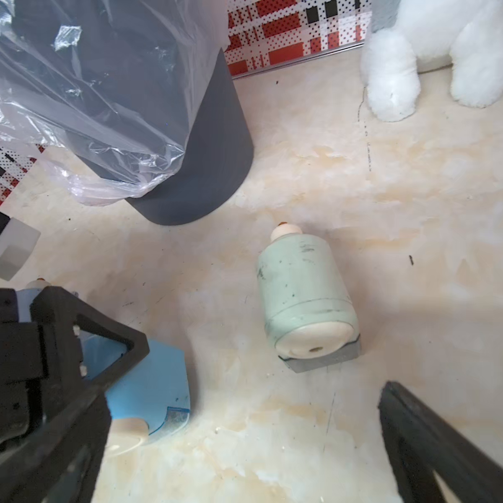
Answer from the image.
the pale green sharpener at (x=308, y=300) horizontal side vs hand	right
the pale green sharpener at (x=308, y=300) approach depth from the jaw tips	0.069 m
